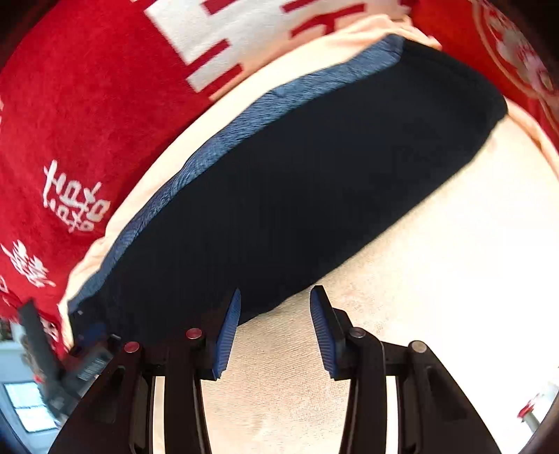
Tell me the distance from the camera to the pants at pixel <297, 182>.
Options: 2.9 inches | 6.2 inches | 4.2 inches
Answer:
6.2 inches
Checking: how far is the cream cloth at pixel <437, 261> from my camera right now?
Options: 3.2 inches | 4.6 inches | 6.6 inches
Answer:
4.6 inches
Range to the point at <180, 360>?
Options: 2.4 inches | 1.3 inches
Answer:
2.4 inches
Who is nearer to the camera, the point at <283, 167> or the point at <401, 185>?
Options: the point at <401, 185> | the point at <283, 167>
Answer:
the point at <401, 185>
